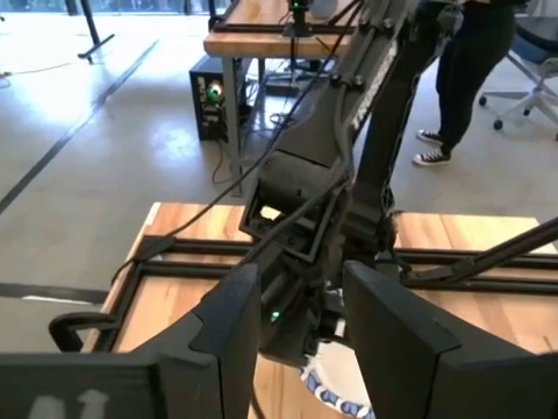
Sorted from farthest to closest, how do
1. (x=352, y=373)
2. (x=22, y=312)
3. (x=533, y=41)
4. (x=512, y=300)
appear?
(x=533, y=41) > (x=22, y=312) > (x=512, y=300) > (x=352, y=373)

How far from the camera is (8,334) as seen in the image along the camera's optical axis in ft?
4.81

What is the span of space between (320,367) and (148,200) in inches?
71.58

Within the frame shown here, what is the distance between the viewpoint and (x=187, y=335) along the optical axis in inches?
2.48

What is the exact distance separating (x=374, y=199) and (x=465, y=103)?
1799 millimetres

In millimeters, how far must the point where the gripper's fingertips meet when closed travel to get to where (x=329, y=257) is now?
229

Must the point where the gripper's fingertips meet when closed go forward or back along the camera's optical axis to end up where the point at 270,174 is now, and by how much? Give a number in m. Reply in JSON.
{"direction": "forward", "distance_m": 0.200}

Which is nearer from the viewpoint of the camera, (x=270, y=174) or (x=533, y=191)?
(x=270, y=174)

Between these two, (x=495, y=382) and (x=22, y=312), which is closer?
(x=495, y=382)

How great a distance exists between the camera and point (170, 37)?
430.5 centimetres

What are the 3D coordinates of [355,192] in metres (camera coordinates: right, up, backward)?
(0.105, 0.023, -0.530)

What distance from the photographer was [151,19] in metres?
4.88

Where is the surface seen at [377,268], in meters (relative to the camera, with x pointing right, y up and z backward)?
(0.155, -0.093, -0.602)

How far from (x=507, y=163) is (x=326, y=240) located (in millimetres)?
2454

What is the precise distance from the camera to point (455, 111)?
2.05m

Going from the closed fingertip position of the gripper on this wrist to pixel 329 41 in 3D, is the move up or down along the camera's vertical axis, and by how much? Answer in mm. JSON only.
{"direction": "up", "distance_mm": 716}

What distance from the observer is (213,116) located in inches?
96.43

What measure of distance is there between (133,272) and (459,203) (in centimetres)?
188.2

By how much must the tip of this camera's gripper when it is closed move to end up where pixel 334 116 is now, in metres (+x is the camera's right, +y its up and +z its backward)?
(0.039, 0.096, -0.202)

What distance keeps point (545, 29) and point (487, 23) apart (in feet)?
3.66

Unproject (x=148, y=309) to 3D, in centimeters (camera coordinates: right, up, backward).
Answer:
(-20.6, -15.6, -58.0)

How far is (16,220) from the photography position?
2000 mm

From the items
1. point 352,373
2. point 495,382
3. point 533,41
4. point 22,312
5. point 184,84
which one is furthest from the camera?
point 184,84

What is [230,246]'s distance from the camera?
2.172ft

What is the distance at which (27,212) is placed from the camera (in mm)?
2051

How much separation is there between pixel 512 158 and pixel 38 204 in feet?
9.34

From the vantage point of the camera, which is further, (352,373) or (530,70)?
(530,70)
